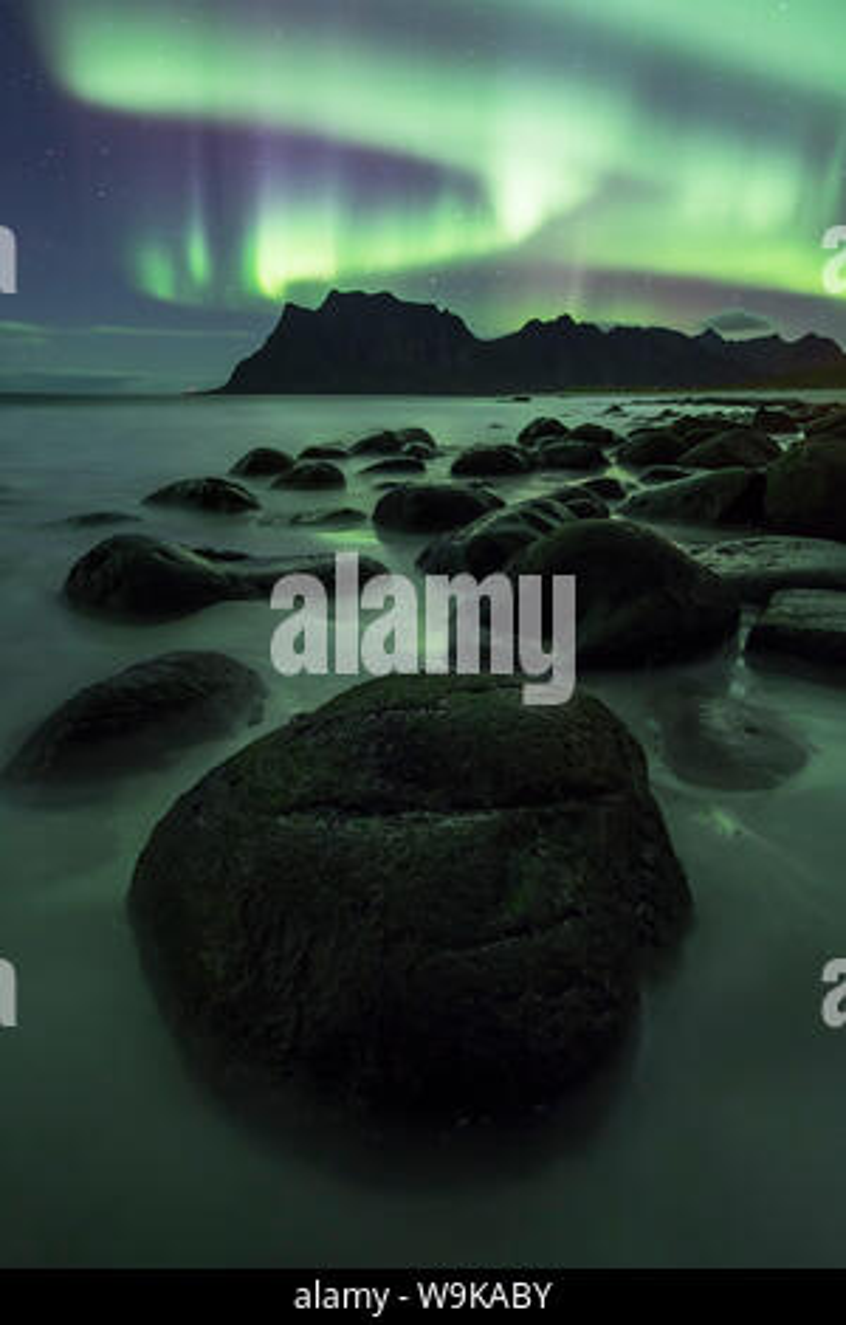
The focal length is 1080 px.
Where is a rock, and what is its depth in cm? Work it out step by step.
Location: (413, 897)
Edges: (142, 954), (672, 852)
Apparent size = sqrt((672 - 142)**2 + (954 - 852)**2) = 540 px
Actual size ~ 88.0 cm
Depth = focal length * actual size / apparent size = 1080 * 88.0 / 540 = 176.0 cm
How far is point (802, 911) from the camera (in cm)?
207.8
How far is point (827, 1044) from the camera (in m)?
1.77
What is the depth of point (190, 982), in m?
1.78
